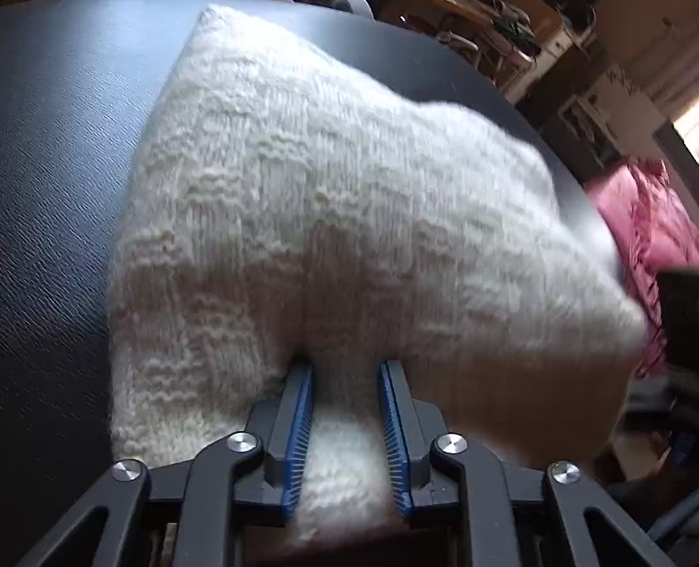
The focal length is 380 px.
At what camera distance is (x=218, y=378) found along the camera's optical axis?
0.323 ft

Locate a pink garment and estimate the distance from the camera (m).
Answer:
(657, 221), 0.908 m

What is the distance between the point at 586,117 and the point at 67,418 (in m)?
2.688

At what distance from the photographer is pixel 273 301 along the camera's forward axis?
0.106 m

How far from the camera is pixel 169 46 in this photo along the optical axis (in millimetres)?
244

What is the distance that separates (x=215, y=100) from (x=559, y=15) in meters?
2.124

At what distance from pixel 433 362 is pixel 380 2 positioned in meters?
1.430

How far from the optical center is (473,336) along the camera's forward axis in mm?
123

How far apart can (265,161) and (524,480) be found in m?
0.109

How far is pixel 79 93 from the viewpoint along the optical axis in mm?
184

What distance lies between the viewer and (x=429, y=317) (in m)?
0.120

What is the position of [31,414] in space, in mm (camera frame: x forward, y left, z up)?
(107, 128, -55)

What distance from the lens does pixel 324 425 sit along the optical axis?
0.355 feet

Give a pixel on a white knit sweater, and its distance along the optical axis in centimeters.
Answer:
(329, 184), 11.1 centimeters

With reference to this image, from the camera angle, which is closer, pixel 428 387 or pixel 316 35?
pixel 428 387

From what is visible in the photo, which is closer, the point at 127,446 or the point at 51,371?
the point at 127,446

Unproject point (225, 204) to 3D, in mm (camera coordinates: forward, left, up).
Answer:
(101, 35, 22)

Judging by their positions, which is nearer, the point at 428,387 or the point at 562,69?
the point at 428,387

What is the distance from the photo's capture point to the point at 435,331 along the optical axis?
0.395ft
